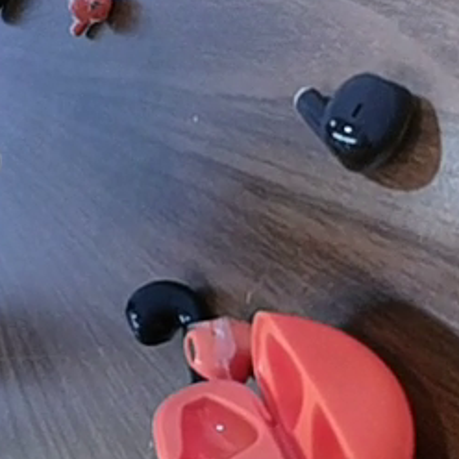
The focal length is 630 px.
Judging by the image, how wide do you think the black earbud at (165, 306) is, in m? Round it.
0.02
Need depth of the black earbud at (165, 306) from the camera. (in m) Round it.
0.15
